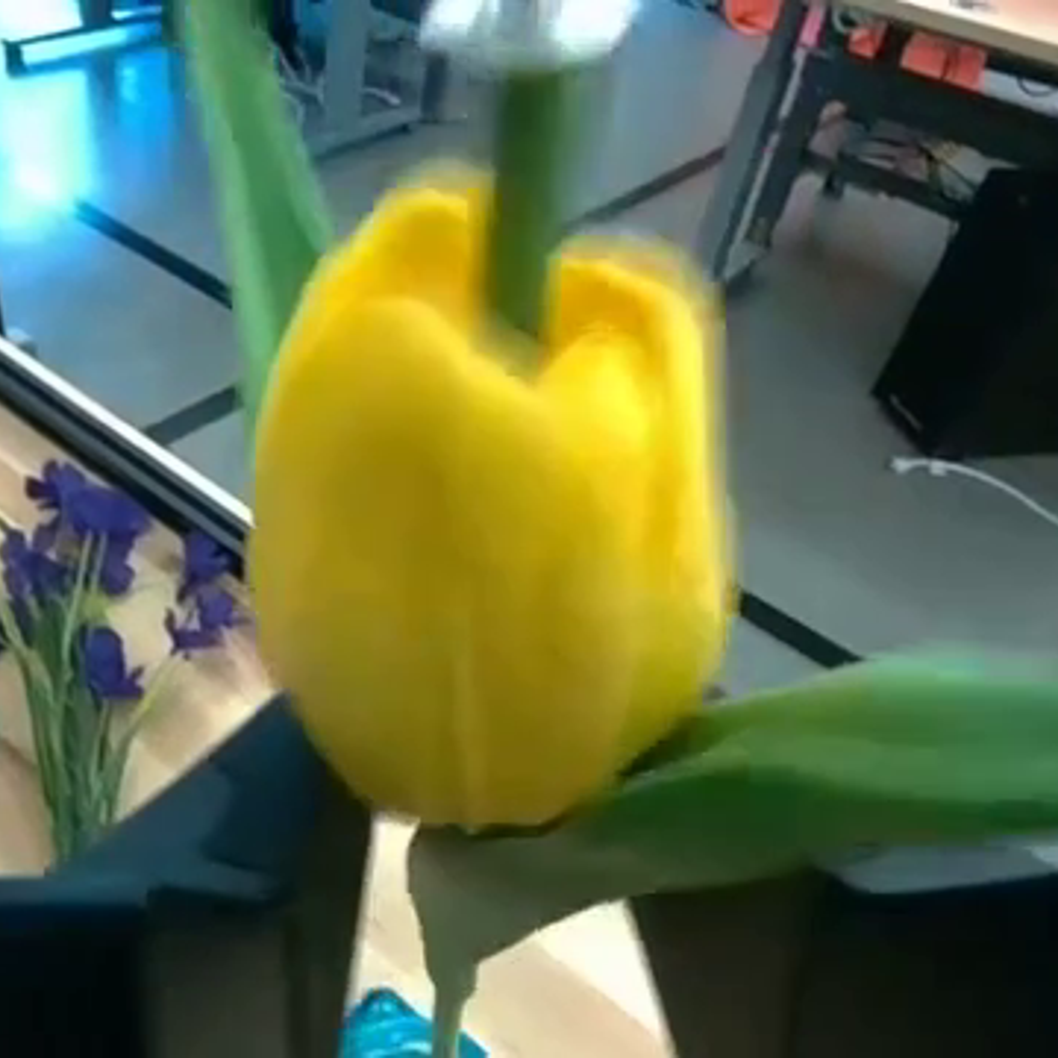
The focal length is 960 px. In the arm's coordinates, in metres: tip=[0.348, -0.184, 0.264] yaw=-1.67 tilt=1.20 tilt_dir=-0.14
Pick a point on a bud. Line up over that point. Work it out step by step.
Bud: pixel (492, 530)
Spot straight below the gripper: (509, 685)
Error right in the picture ~ -0.010 m
Error up in the picture ~ -0.022 m (as if seen from straight overhead; perspective puts the point's pixel above the landing spot)
Picture right, in the arm's axes = (cos(yaw), sin(yaw)) = (cos(-1.67), sin(-1.67)) = (-0.099, -0.995)
Picture up, in the arm's axes = (-sin(yaw), cos(yaw)) = (0.995, -0.099)
Move = error right * picture right + error up * picture up = -0.010 * (-0.099, -0.995) + (-0.022) * (0.995, -0.099) = (-0.021, 0.012) m
Goal = tip + move = (0.348, -0.184) + (-0.021, 0.012) = (0.327, -0.172) m
Distance to move = sqrt((-0.021)**2 + 0.012**2) = 0.024 m
Lined up already (within 0.02 m)? 0.024 >= 0.02, so no
